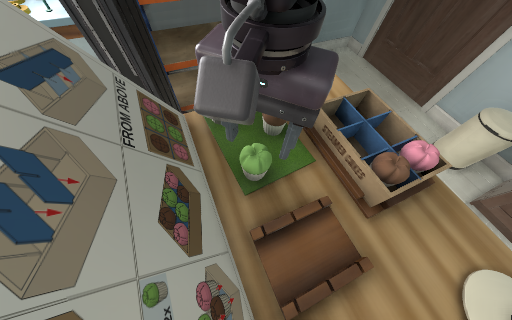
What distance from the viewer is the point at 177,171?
0.859 ft

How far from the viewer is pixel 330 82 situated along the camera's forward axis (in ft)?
0.435

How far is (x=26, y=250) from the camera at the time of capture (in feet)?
0.344

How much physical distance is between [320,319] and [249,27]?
31.9 cm

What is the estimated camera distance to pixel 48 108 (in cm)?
15.9

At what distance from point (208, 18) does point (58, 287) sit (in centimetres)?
165.5

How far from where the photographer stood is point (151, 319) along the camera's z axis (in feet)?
0.450

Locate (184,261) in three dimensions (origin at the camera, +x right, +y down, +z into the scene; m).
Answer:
(-0.073, 0.103, 0.189)

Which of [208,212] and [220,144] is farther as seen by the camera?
[220,144]

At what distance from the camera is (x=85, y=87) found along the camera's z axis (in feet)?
0.674

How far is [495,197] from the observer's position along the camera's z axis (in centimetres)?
106.5

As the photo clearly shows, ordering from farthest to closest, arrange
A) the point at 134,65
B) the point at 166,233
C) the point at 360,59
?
the point at 360,59
the point at 134,65
the point at 166,233

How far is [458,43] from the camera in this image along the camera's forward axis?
1.303 m

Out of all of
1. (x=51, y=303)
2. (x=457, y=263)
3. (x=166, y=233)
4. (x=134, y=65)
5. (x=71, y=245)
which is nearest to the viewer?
(x=51, y=303)

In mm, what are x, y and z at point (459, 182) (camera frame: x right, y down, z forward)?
(1395, 154, 1277)

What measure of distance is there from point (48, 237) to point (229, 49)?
0.155m

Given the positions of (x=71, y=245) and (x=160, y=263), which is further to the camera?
(x=160, y=263)

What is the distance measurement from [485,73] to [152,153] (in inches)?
78.84

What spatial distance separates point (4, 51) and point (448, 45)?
2132 mm

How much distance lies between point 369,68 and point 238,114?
2339 millimetres

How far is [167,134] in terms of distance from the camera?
29.3 centimetres

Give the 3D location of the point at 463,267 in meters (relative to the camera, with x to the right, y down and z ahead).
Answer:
(0.308, 0.159, 0.276)

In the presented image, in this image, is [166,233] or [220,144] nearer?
[166,233]
